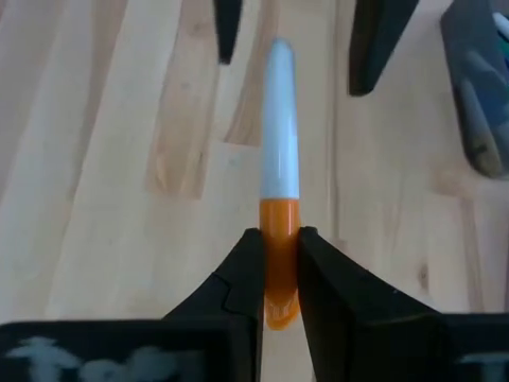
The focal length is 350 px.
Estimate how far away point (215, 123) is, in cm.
26.9
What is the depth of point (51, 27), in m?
0.273
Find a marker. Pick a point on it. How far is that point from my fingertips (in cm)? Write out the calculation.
Where the fingertips would meet: pixel (286, 249), depth: about 10.9 cm
Marker: pixel (279, 203), depth: about 10.1 cm
Forward = object depth - fingertip depth = 10.1 - 10.9 = -0.8 cm
Right of the fingertips: about -0.3 cm
Down from the fingertips: about -1.5 cm
Distance = sqrt(forward^2 + right^2 + down^2) = sqrt((-0.8)^2 + (-0.3)^2 + (-1.5)^2) = 1.7 cm
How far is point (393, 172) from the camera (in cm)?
27.9
